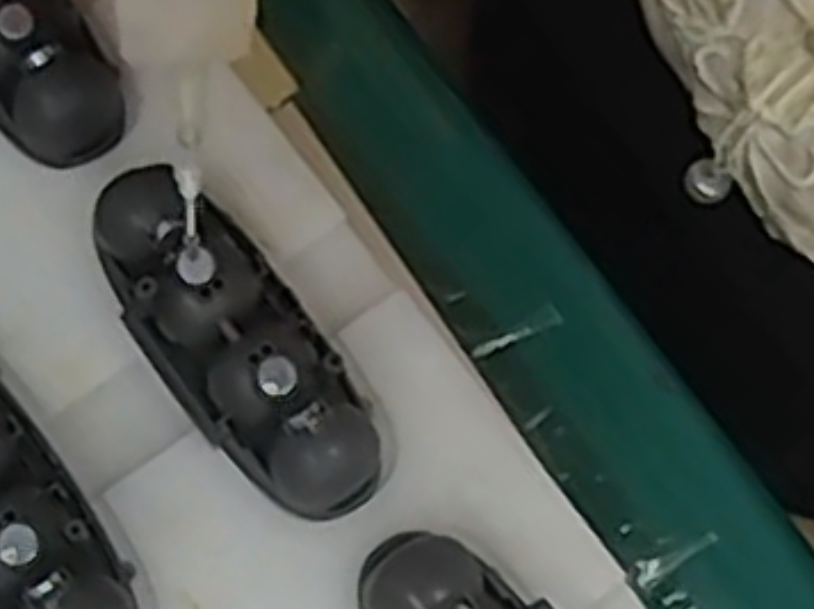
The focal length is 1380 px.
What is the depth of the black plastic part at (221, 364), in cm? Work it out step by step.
Opposite edges: (110, 181), (358, 508)
Physical size: about 6.4 cm
Size in pixels = sqrt((358 - 110)^2 + (508 - 181)^2) = 410 px
Depth = focal length * physical size / size in pixels = 1380 * 6.4 / 410 = 21.5 cm
